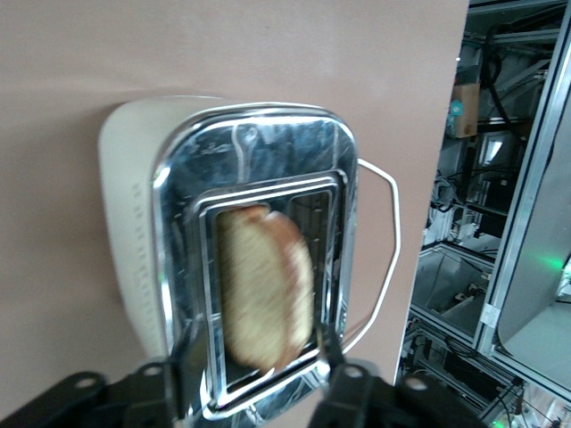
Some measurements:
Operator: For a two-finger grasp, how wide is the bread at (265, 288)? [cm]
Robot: 5.8 centimeters
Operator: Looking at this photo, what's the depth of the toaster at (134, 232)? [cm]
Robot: 21.7 centimeters
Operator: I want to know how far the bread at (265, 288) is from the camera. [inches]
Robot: 8.1 inches
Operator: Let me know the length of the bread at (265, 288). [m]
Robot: 0.107 meters
